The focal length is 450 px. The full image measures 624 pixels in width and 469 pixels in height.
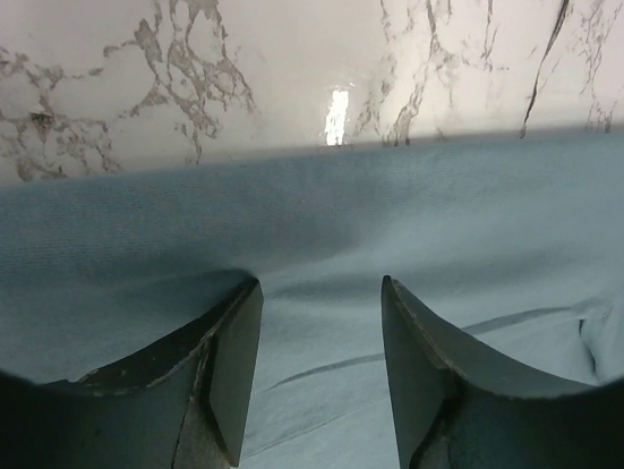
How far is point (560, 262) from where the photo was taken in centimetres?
25.5

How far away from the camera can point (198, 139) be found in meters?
0.12

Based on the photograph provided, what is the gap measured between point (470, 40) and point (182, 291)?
134 mm

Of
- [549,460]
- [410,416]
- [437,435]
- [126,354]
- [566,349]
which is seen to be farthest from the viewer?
[566,349]

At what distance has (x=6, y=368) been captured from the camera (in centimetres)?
12.1

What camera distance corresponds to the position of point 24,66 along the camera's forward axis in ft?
0.32

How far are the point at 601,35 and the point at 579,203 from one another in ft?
0.28

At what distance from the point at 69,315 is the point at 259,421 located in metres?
0.09

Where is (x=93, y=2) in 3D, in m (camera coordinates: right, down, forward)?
(-0.049, -0.052, 0.099)

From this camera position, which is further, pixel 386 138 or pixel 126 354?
pixel 386 138

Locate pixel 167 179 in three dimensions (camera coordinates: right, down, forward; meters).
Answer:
(-0.039, -0.015, 0.120)

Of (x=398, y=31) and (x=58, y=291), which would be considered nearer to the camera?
(x=58, y=291)

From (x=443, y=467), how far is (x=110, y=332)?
0.10 m

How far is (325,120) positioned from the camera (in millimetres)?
142

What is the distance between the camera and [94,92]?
0.11 meters

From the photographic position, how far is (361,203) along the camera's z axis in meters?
0.16

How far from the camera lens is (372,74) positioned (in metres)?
0.14

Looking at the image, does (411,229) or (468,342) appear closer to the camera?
(468,342)

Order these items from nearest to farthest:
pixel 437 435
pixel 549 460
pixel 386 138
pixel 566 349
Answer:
pixel 549 460
pixel 437 435
pixel 386 138
pixel 566 349

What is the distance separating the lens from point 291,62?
0.13 m

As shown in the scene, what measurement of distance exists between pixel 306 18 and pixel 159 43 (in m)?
0.04

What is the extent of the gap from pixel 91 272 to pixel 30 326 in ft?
0.07

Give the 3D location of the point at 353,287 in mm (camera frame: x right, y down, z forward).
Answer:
(17, 21, 175)
